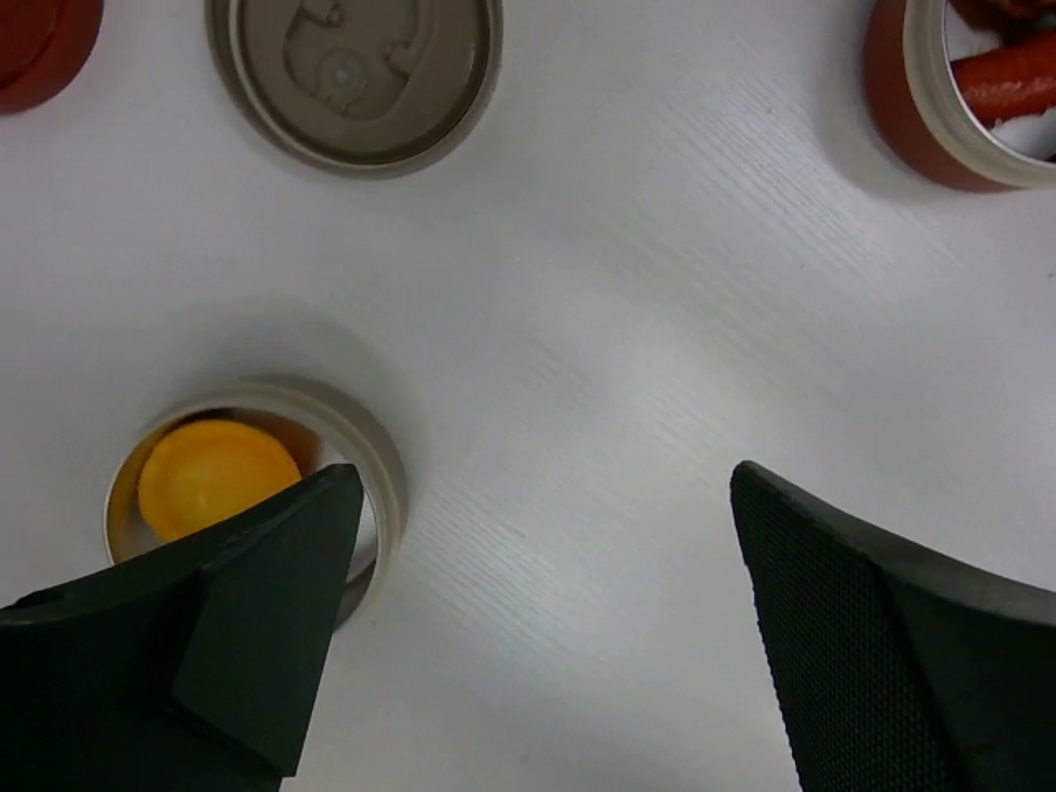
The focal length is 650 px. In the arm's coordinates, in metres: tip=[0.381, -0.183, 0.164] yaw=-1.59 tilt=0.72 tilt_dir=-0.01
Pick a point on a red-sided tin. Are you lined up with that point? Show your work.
Red-sided tin: at (50, 37)
Where the gripper would land if it went straight down: (546, 391)
Error right in the picture ≈ -0.196 m
Error up in the picture ≈ 0.145 m
Picture right, in the arm's axes = (cos(yaw), sin(yaw)) = (cos(-1.59), sin(-1.59)) = (-0.019, -1.000)
Picture up, in the arm's axes = (-sin(yaw), cos(yaw)) = (1.000, -0.019)
Move = error right × picture right + error up × picture up = -0.196 × (-0.019, -1.000) + 0.145 × (1.000, -0.019) = (0.149, 0.193) m
Target = tip + move = (0.381, -0.183) + (0.149, 0.193) = (0.530, 0.010) m
Length of the move = √(0.149² + 0.193²) = 0.244 m
Lined up (within 0.02 m)? 0.244 ≥ 0.02, so no
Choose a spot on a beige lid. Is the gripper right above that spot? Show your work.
Beige lid: at (368, 86)
Where the gripper would land if it went straight down: (546, 391)
Error right in the picture ≈ -0.072 m
Error up in the picture ≈ 0.129 m
Picture right, in the arm's axes = (cos(yaw), sin(yaw)) = (cos(-1.59), sin(-1.59)) = (-0.019, -1.000)
Picture up, in the arm's axes = (-sin(yaw), cos(yaw)) = (1.000, -0.019)
Move = error right × picture right + error up × picture up = -0.072 × (-0.019, -1.000) + 0.129 × (1.000, -0.019) = (0.130, 0.070) m
Target = tip + move = (0.381, -0.183) + (0.130, 0.070) = (0.511, -0.113) m
Length of the move = √(0.130² + 0.070²) = 0.148 m
Lined up (within 0.02 m)? 0.148 ≥ 0.02, so no
